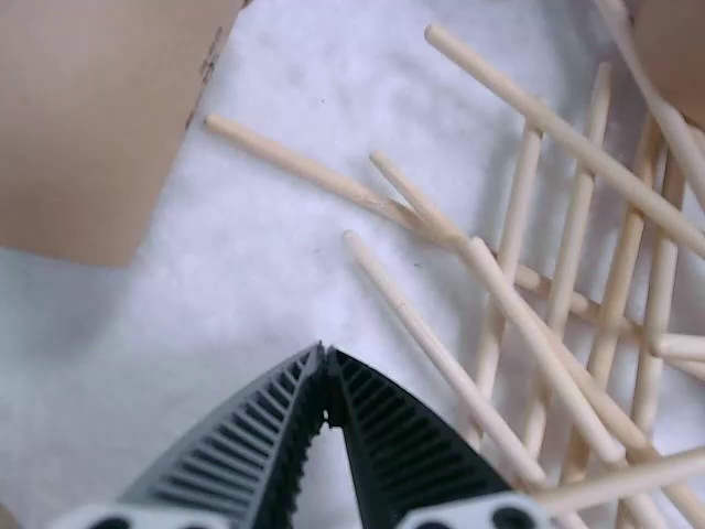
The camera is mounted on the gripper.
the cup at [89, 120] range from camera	10.5cm
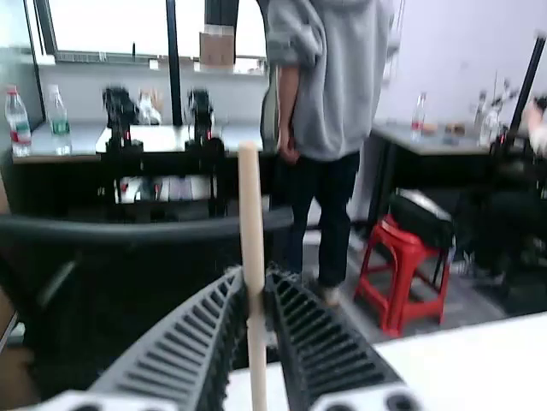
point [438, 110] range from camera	239.2cm
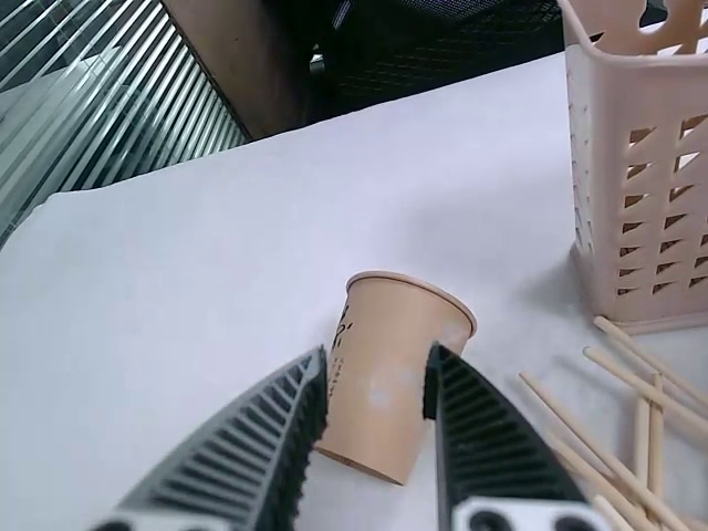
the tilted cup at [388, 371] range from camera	22.6cm
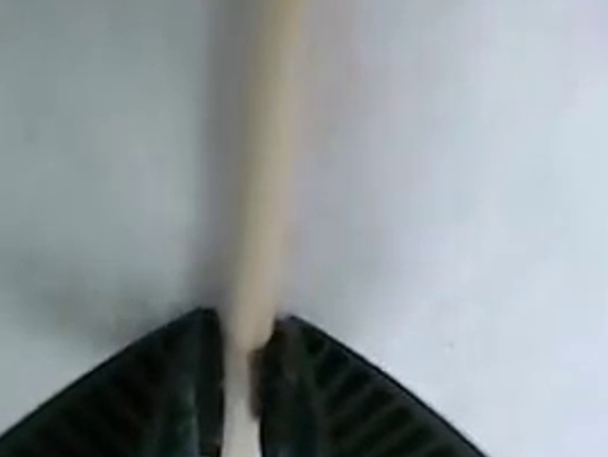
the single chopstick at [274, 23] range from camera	10.5cm
